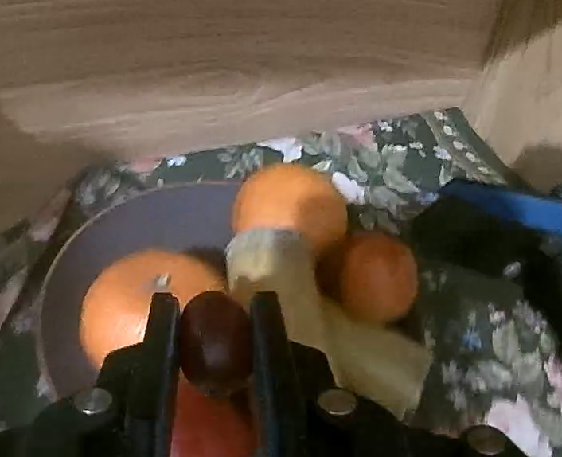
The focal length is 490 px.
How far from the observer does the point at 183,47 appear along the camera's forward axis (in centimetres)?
29.7

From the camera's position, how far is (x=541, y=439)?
230 mm

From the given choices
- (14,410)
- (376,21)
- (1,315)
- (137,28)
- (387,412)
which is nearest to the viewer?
(387,412)

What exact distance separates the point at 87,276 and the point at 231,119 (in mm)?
173

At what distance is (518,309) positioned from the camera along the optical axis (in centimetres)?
30.4

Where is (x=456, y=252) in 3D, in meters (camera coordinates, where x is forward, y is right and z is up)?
(0.151, 0.057, -0.009)

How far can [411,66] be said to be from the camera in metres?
0.410

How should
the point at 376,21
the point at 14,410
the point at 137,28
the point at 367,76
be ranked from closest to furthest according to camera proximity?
the point at 14,410
the point at 137,28
the point at 376,21
the point at 367,76

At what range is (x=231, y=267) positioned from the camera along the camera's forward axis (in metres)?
0.200

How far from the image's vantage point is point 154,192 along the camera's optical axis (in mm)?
282

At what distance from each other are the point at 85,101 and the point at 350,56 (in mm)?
207

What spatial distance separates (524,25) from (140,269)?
402mm

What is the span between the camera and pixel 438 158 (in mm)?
424

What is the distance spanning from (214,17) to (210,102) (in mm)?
65

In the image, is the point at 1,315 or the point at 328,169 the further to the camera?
the point at 328,169

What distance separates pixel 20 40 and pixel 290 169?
0.572 feet

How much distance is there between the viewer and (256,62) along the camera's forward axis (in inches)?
13.11

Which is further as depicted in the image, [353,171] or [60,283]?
[353,171]

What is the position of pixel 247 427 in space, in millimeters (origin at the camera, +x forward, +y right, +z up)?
(167, -10, -72)

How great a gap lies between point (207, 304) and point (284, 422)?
0.152 ft

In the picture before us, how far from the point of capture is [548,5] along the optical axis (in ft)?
1.180

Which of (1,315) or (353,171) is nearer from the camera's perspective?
(1,315)

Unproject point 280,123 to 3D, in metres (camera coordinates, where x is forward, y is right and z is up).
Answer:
(0.379, 0.000, 0.083)
